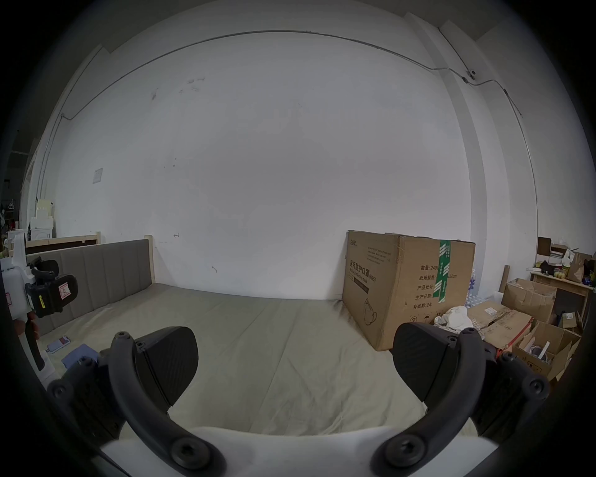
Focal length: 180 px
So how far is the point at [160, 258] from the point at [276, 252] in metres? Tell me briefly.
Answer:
Best guess: 0.960 metres.
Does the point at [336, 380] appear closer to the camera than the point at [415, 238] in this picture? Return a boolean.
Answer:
true
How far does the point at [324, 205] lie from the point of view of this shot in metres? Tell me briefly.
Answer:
1.169 metres, roughly.
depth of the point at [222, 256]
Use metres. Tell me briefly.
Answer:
Depth: 1.159 metres.
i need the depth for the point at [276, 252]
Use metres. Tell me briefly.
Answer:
The point at [276, 252] sits about 1.178 metres away.
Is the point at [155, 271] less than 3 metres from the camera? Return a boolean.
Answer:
true
